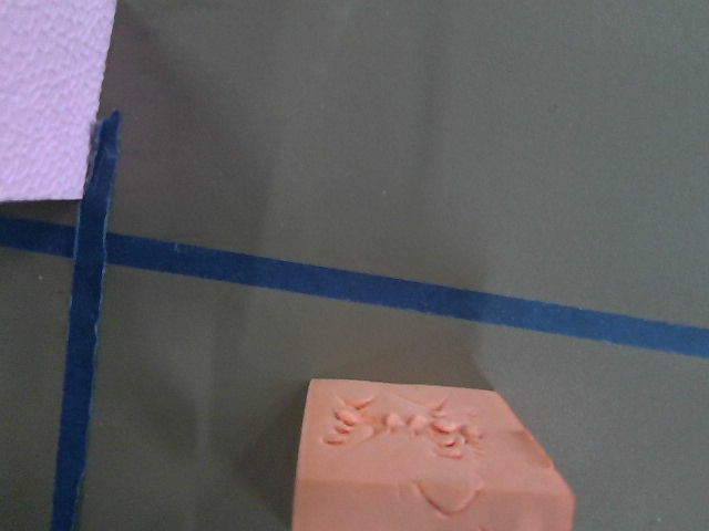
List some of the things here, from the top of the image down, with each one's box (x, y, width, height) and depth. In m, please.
1. pink eraser: [0, 0, 115, 201], 0.123 m
2. blue tape strip: [40, 112, 80, 419], 0.159 m
3. blue tape strip: [0, 217, 75, 41], 0.157 m
4. blue tape strip: [0, 218, 709, 139], 0.160 m
5. pink eraser: [292, 379, 283, 152], 0.123 m

